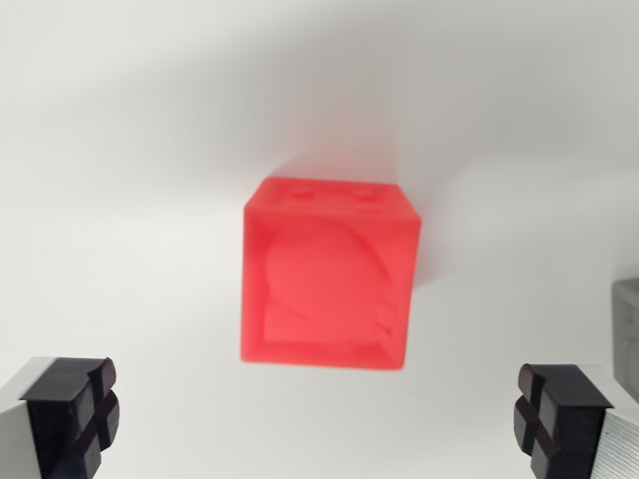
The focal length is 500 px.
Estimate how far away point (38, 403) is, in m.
0.09
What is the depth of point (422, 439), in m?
0.24
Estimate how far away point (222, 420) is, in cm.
23.8
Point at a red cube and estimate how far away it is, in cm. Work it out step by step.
Position in the image: (331, 244)
Opposite edges: (244, 267), (412, 278)
Size in the image = sqrt((412 - 244)**2 + (278 - 267)**2) = 168 px
Physical size ~ 5.3 cm
Depth = focal length * physical size / size in the image = 500 * 5.3 / 168 = 15.8 cm
